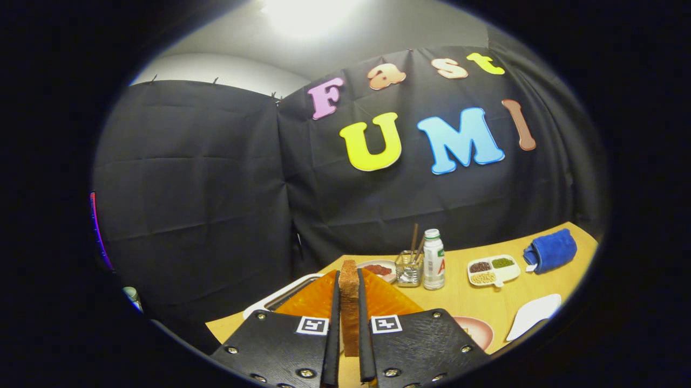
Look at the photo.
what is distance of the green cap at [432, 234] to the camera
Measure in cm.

It's about 40.1 cm away.

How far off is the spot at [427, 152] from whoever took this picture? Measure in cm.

About 71.9 cm.

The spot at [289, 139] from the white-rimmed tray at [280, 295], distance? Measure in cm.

approx 109.8 cm

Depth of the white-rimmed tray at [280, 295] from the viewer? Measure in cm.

26.8 cm.

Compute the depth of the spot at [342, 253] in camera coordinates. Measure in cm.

It's 97.2 cm away.

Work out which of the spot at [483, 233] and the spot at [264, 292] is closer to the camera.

Looks like the spot at [483, 233].

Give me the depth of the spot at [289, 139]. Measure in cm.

Around 108.4 cm.

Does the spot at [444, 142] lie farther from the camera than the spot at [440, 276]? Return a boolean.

True

